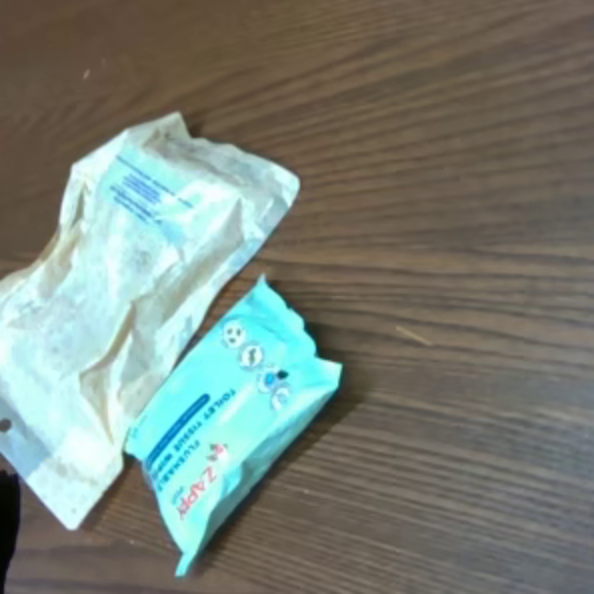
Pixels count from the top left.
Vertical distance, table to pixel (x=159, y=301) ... 0.02m
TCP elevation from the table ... 0.18m
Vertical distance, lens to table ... 0.27m
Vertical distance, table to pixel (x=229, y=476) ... 0.03m
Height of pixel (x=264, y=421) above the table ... 0.03m
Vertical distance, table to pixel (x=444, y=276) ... 0.00m
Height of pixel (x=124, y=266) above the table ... 0.03m
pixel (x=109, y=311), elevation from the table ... 0.03m
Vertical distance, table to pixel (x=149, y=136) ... 0.02m
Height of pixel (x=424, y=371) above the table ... 0.00m
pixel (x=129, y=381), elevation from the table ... 0.02m
